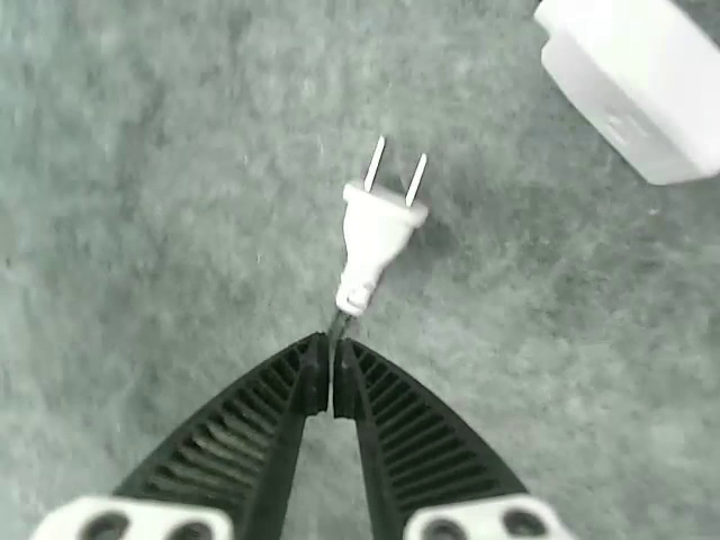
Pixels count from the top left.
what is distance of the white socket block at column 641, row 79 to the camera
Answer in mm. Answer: 114 mm
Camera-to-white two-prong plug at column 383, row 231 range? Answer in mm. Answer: 146 mm
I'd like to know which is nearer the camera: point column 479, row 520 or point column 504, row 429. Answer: Point column 479, row 520
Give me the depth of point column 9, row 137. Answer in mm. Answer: 171 mm
